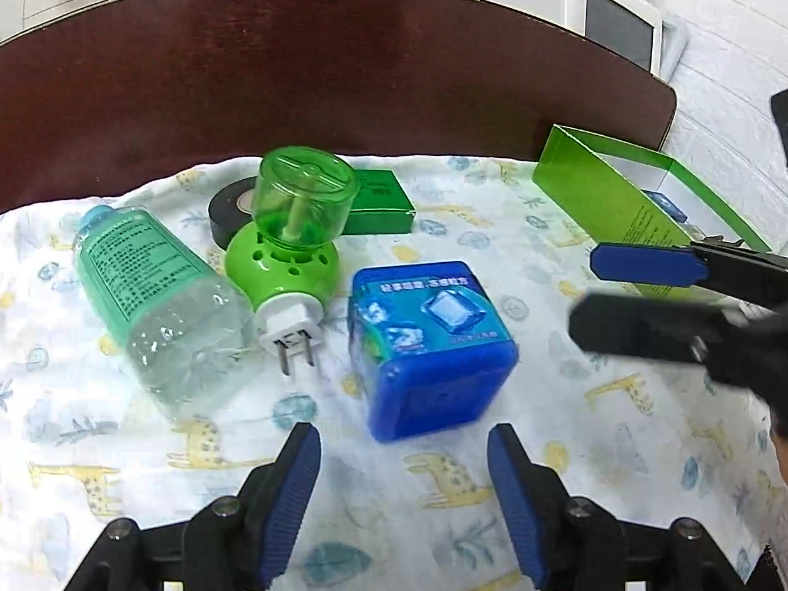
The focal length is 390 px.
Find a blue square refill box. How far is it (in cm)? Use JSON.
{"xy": [431, 350], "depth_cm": 12.9}
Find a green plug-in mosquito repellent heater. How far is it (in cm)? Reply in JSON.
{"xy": [281, 259], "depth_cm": 17.1}
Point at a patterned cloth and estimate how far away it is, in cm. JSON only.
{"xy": [407, 554], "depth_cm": 13.0}
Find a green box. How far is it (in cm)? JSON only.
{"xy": [382, 208], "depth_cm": 24.2}
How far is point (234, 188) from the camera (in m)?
0.234
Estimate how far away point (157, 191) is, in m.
0.207
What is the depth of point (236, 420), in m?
0.151
